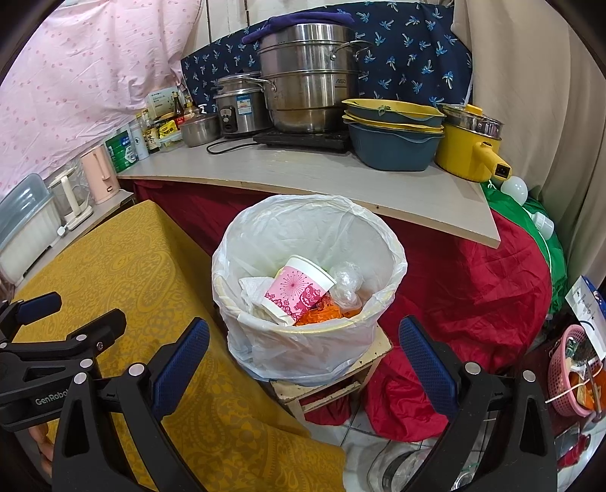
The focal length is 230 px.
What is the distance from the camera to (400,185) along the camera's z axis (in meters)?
0.400

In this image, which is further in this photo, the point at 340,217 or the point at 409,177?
the point at 409,177

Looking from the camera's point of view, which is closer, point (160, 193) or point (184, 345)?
point (184, 345)

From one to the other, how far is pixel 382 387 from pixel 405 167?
2.057ft

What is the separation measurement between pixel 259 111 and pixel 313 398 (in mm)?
959

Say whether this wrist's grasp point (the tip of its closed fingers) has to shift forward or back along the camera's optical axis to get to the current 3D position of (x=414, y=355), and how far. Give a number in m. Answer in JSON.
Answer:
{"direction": "back", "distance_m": 0.041}

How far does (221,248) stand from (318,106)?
436mm

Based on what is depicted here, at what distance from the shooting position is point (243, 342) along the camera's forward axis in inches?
10.80

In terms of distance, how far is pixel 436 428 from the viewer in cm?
46.9

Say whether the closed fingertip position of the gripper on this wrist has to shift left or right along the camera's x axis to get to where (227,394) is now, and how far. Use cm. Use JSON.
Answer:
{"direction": "left", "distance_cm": 7.3}

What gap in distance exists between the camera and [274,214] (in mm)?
382

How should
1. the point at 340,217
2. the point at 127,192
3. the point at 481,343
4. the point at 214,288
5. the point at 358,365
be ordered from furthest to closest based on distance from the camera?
1. the point at 127,192
2. the point at 481,343
3. the point at 358,365
4. the point at 340,217
5. the point at 214,288

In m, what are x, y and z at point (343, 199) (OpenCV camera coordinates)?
(0.061, -0.088, 0.363)

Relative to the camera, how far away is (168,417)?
156mm

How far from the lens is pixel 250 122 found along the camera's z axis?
726 millimetres

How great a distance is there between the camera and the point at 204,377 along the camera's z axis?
0.634 feet

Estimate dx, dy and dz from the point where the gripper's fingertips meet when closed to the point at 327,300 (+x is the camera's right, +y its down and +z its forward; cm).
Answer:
(2.9, 2.3, 17.0)

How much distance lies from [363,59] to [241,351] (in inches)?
37.56

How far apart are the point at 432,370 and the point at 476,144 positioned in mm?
504

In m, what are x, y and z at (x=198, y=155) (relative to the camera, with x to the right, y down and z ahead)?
(-0.359, -0.334, 0.684)

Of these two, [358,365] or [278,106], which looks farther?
[278,106]

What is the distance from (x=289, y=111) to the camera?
20.67 inches

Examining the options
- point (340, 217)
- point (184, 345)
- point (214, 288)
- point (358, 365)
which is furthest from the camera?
point (358, 365)

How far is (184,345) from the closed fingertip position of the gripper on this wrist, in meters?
0.069

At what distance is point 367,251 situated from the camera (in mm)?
365

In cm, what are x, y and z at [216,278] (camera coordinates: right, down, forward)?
(-10.6, 2.9, 26.7)

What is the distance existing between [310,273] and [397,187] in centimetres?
23.8
